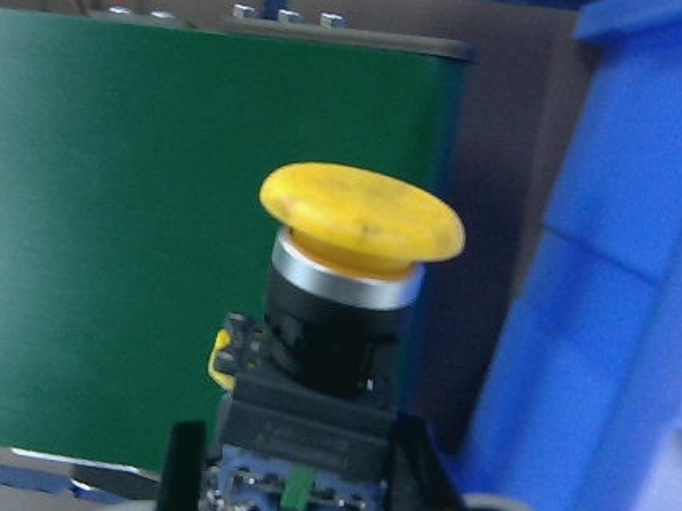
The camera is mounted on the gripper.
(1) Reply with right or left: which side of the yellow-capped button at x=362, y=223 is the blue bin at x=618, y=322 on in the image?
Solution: right
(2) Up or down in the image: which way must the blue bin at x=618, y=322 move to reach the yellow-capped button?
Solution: up
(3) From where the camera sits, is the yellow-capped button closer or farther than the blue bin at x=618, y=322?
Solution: closer
